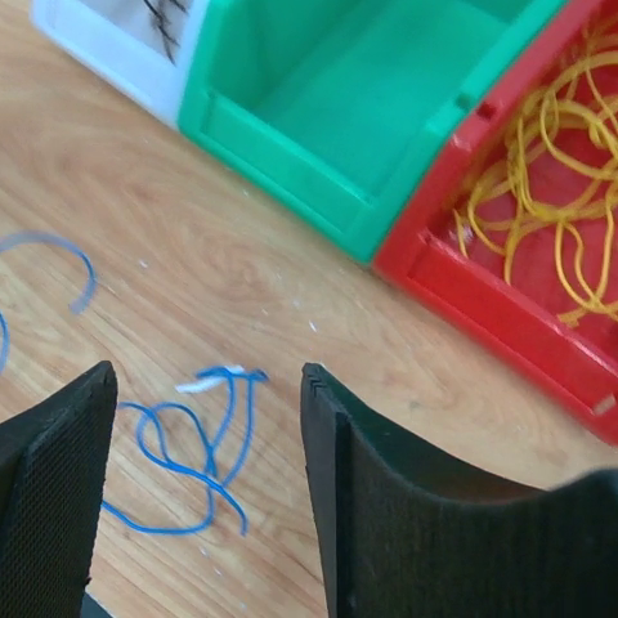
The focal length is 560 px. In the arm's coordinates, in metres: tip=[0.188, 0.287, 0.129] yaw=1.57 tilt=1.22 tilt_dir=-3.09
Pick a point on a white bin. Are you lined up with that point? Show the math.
White bin: pixel (106, 31)
Going straight down, the gripper lands at: (257, 432)
Error right in the picture: about -0.072 m
Error up in the picture: about 0.203 m
Picture right, in the arm's axes = (cos(yaw), sin(yaw)) = (cos(1.57), sin(1.57)) = (0.001, 1.000)
Picture up, in the arm's axes = (-sin(yaw), cos(yaw)) = (-1.000, 0.001)
Move = error right * picture right + error up * picture up = -0.072 * (0.001, 1.000) + 0.203 * (-1.000, 0.001) = (-0.203, -0.072) m
Target = tip + move = (0.188, 0.287) + (-0.203, -0.072) = (-0.015, 0.215) m
Distance to move = sqrt((-0.203)^2 + (-0.072)^2) = 0.215 m
Lined up (within 0.02 m)? 0.215 >= 0.02, so no
